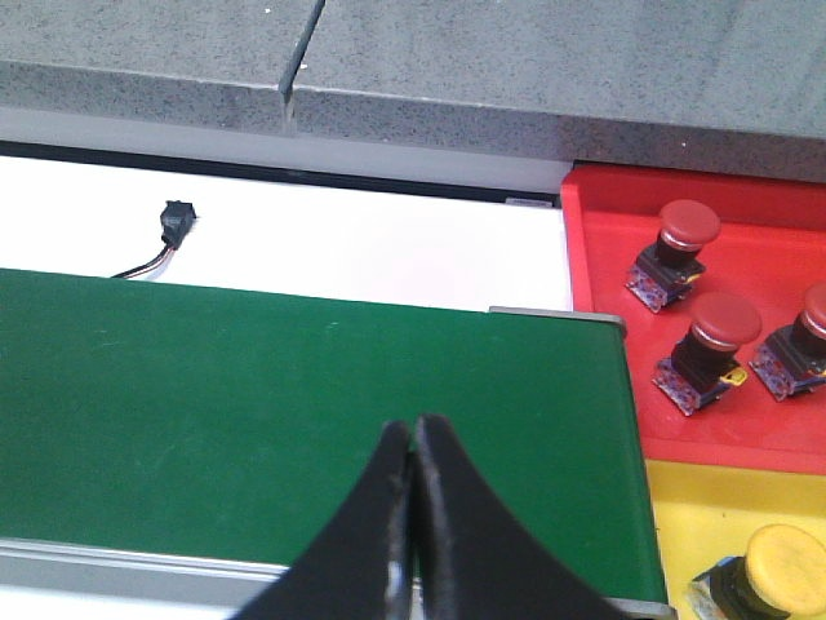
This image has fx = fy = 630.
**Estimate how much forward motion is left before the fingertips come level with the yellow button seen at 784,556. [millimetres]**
about 120 millimetres

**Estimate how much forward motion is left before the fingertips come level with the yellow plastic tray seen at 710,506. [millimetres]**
about 201 millimetres

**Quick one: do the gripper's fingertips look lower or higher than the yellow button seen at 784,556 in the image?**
higher

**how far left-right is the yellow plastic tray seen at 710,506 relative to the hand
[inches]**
6.5 inches to the right

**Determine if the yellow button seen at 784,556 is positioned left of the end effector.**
no

